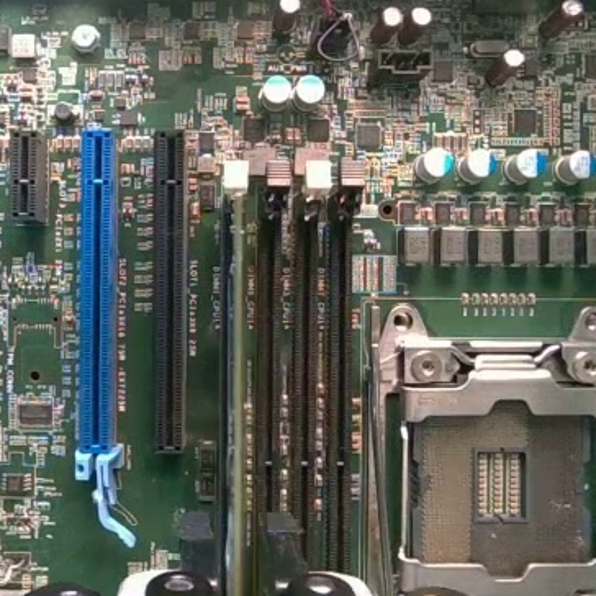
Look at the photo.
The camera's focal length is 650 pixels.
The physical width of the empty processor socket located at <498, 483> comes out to 0.047 m.
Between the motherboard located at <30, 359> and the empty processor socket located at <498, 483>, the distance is 0.140 m.
